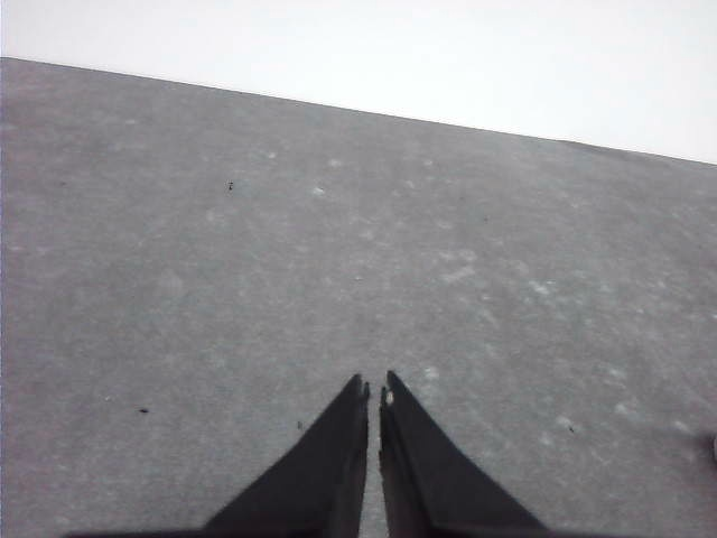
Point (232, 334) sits 30 cm from the camera.
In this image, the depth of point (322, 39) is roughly 66 cm.
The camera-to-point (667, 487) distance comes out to 26 cm.
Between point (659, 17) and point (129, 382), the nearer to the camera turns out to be point (129, 382).
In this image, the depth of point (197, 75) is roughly 67 cm.
